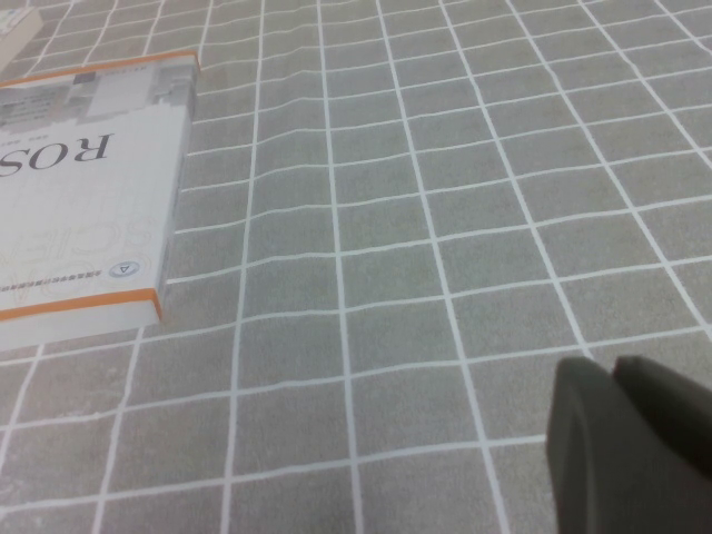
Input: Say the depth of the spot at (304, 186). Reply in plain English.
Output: About 14.3 inches from the camera.
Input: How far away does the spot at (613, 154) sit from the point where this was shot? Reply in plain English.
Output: Roughly 13.3 inches.
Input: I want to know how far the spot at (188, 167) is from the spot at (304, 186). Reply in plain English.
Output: Around 3.1 inches.
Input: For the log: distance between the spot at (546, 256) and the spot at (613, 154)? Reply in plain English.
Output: Roughly 3.2 inches.
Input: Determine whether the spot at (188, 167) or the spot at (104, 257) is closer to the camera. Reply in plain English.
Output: The spot at (104, 257) is nearer.
